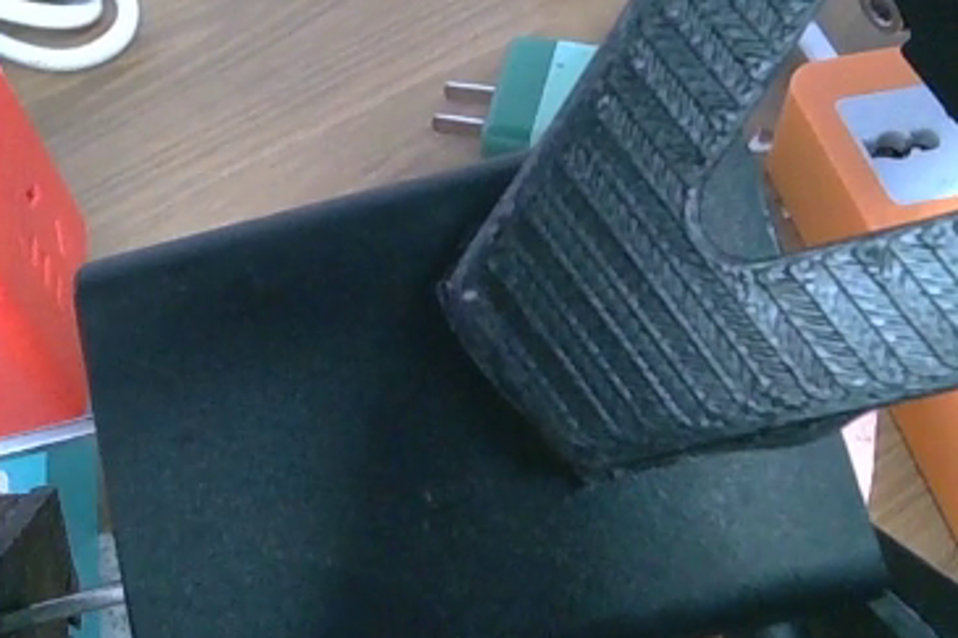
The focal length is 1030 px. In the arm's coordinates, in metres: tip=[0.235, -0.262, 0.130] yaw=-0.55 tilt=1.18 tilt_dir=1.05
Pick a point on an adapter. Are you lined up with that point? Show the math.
Adapter: at (355, 494)
Spot straight below the gripper: (411, 558)
Offset right in the picture ≈ -0.001 m
Offset up in the picture ≈ -0.009 m (measured in the arm's xy plane; from this camera angle, the point appears above the landing spot)
Picture right, in the arm's axes = (cos(yaw), sin(yaw)) = (cos(-0.55), sin(-0.55)) = (0.853, -0.523)
Picture up, in the arm's axes = (-sin(yaw), cos(yaw)) = (0.523, 0.853)
Move = offset right × picture right + offset up × picture up = -0.001 × (0.853, -0.523) + (-0.009) × (0.523, 0.853) = (-0.006, -0.007) m
New position = tip + move = (0.235, -0.262) + (-0.006, -0.007) = (0.229, -0.269) m
Distance to move = √((-0.006)² + (-0.007)²) = 0.009 m
Lined up (within 0.02 m)? 0.009 < 0.02, so yes
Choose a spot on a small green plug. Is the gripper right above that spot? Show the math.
Small green plug: at (526, 87)
Spot straight below the gripper: (411, 558)
Offset right in the picture ≈ 0.024 m
Offset up in the picture ≈ 0.158 m
Picture right, in the arm's axes = (cos(yaw), sin(yaw)) = (cos(-0.55), sin(-0.55)) = (0.853, -0.523)
Picture up, in the arm's axes = (-sin(yaw), cos(yaw)) = (0.523, 0.853)
Move = offset right × picture right + offset up × picture up = 0.024 × (0.853, -0.523) + 0.158 × (0.523, 0.853) = (0.103, 0.122) m
New position = tip + move = (0.235, -0.262) + (0.103, 0.122) = (0.338, -0.140) m
Distance to move = √(0.103² + 0.122²) = 0.160 m
Lined up (within 0.02 m)? 0.160 ≥ 0.02, so no
